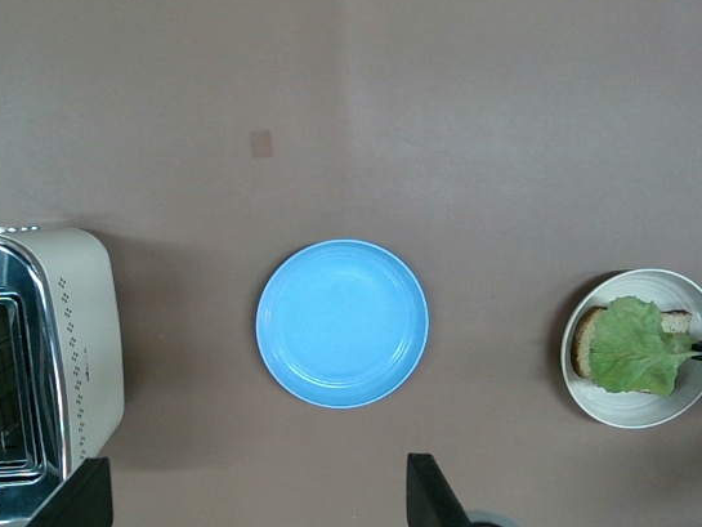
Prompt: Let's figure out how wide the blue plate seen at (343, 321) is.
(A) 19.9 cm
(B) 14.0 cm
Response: A

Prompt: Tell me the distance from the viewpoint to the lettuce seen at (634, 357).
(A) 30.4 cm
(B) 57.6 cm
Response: B

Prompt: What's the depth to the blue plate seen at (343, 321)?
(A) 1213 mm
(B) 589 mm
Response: B

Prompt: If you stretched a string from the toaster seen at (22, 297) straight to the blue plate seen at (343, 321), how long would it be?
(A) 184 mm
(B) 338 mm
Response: B

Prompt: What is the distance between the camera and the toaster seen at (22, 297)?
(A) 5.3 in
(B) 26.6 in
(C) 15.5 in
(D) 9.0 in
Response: C

